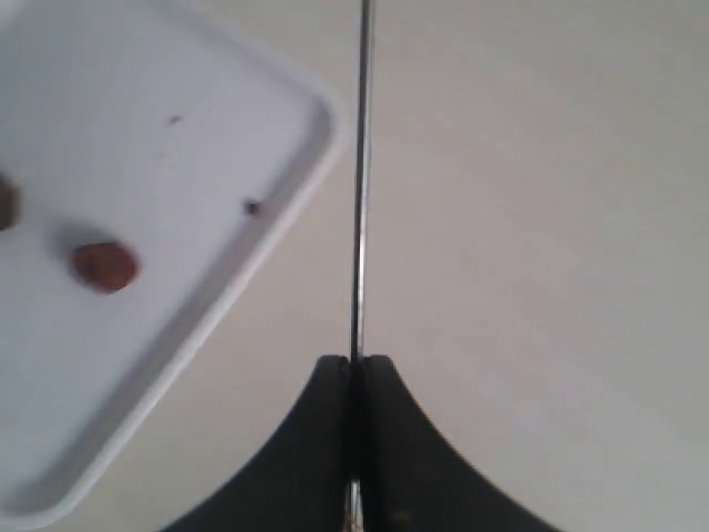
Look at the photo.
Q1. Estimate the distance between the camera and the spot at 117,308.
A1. Around 0.253 metres.

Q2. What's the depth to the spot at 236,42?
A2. Around 0.283 metres.

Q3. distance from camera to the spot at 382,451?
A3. Around 0.080 metres.

